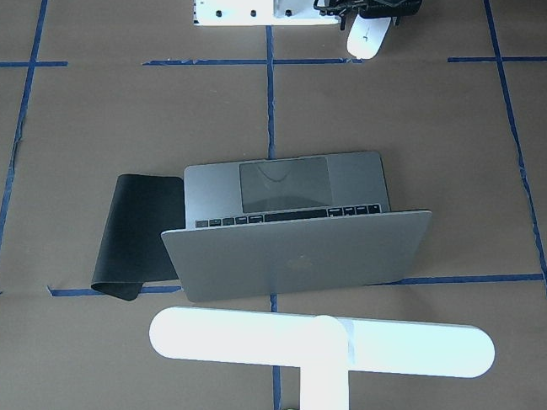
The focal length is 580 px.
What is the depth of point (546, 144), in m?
0.960
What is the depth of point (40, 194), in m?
0.878
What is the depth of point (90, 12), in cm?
102.0
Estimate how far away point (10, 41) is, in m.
0.994
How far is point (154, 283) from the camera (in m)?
0.827
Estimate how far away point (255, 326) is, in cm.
46.7
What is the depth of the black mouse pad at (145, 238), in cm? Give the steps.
Edges: (129, 302), (161, 174)
Real size ≈ 19.8 cm
Size in pixels = √((161 − 129)² + (302 − 174)²) = 132 px
Depth = focal length × real size / size in pixels = 580 × 19.8 / 132 = 87.0 cm
